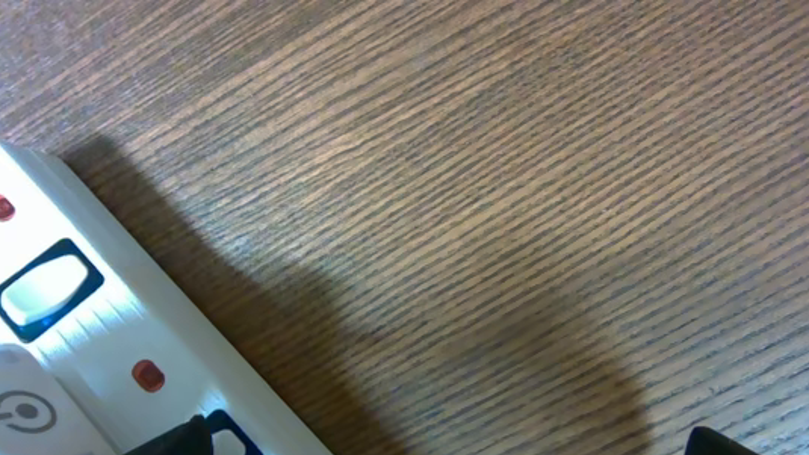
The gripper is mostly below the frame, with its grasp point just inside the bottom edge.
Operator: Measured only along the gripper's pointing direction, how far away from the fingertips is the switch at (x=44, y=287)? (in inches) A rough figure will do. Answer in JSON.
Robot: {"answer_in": 1}
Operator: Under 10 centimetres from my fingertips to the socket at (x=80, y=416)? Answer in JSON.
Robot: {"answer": true}
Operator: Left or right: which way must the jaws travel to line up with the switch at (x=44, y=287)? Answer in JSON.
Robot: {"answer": "left"}
